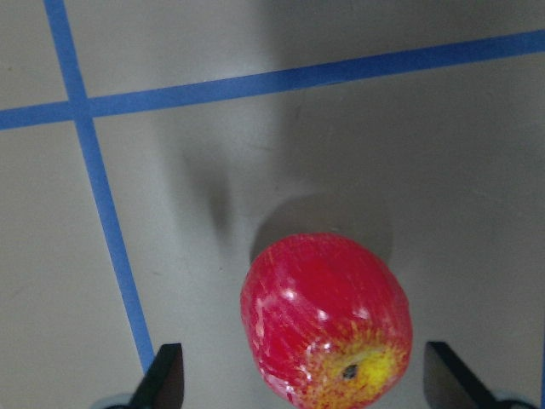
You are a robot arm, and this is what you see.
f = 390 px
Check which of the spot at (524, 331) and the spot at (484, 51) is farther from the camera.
The spot at (524, 331).

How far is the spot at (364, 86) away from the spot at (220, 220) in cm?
10.1 cm.

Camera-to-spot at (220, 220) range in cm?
21.4 cm.

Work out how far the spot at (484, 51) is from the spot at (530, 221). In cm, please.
9.2 cm.

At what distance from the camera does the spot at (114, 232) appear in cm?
21.8 cm.

